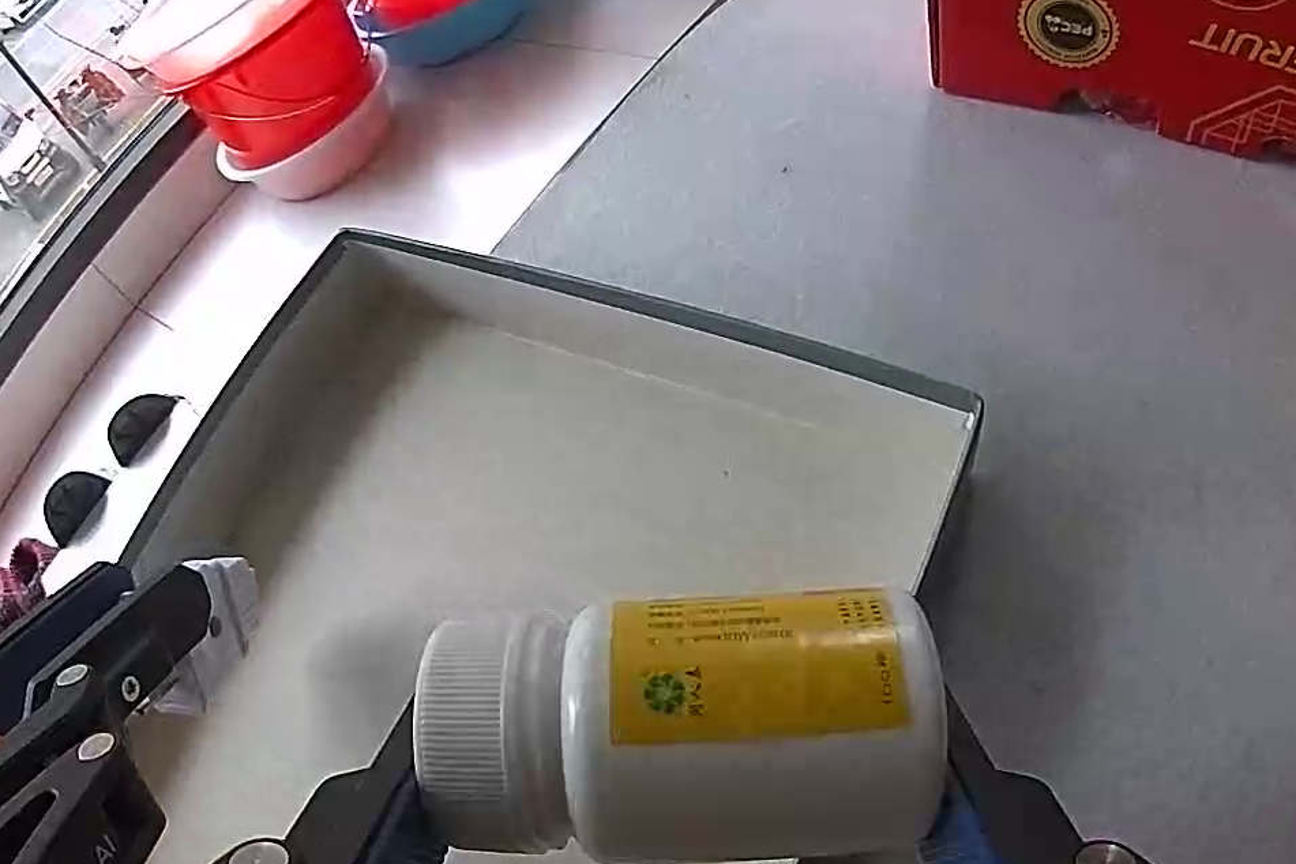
Question: depth check: the grey table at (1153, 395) vs the yellow label, which is farther
Answer: The grey table

Question: Determine the length of the yellow label.
Answer: 1.3 inches

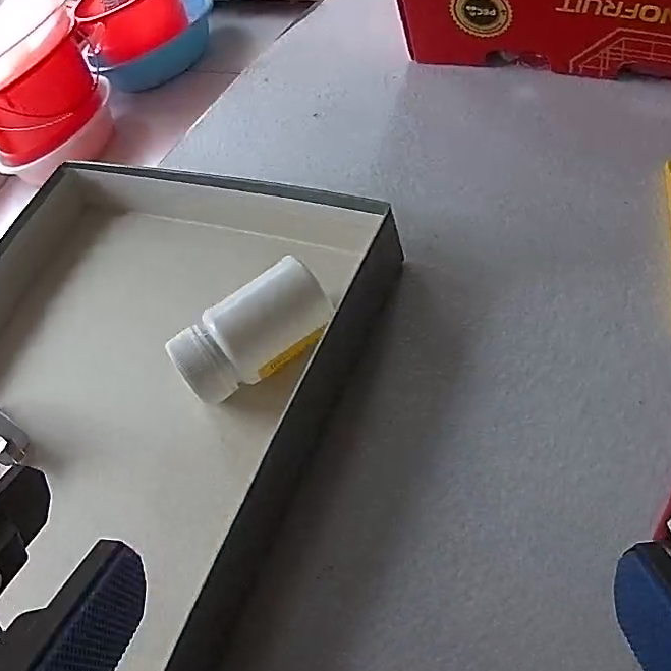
Question: depth check: the white pill bottle vs the red cardboard box, which is farther
Answer: The red cardboard box

Question: Determine the length of the white pill bottle.
Answer: 2.4 inches

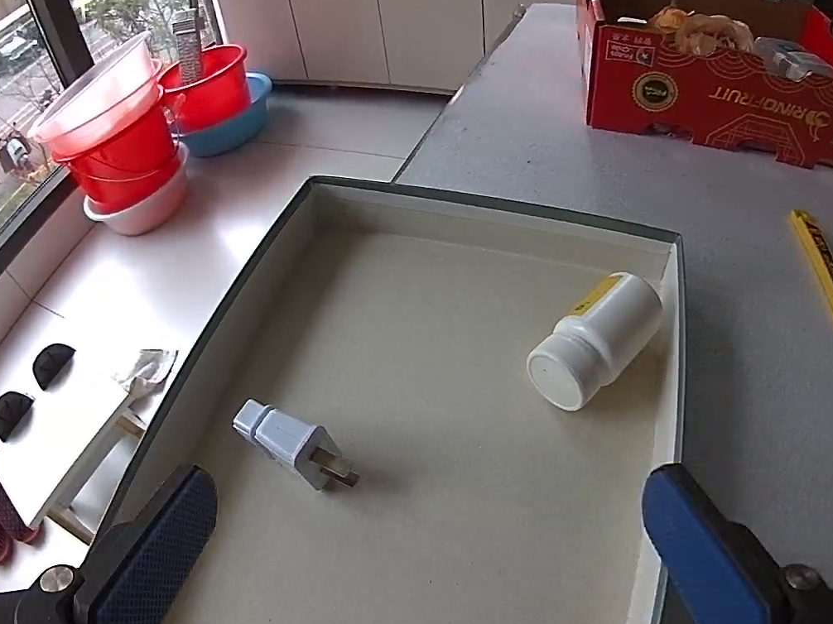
Question: depth check: the shallow dark-rimmed tray vs the pale blue plug adapter, which is farther
Answer: The shallow dark-rimmed tray

